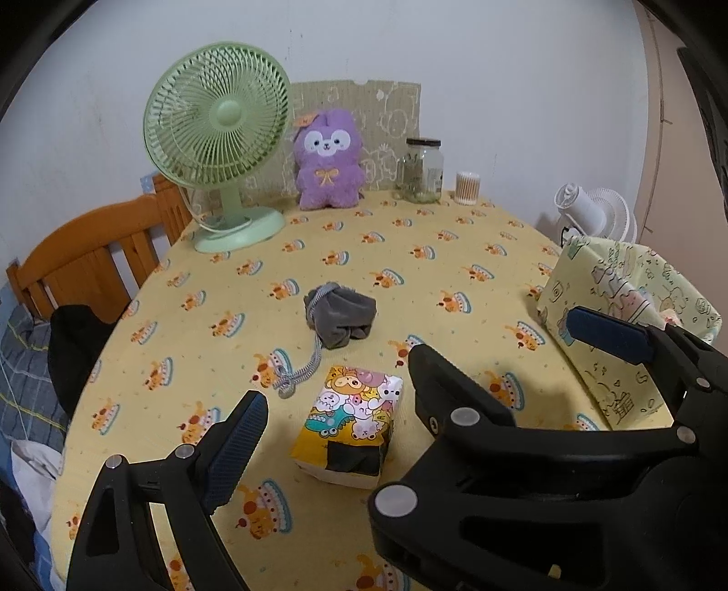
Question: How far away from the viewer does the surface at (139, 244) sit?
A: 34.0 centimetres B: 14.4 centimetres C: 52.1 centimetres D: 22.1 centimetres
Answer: C

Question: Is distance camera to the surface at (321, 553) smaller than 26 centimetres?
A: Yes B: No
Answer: A

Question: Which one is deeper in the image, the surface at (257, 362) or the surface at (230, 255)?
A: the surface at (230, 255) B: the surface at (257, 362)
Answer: A

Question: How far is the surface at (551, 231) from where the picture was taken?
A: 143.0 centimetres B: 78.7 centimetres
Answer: B

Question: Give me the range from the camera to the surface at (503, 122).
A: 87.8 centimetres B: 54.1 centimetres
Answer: B

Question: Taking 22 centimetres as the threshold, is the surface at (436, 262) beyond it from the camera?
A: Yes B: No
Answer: A

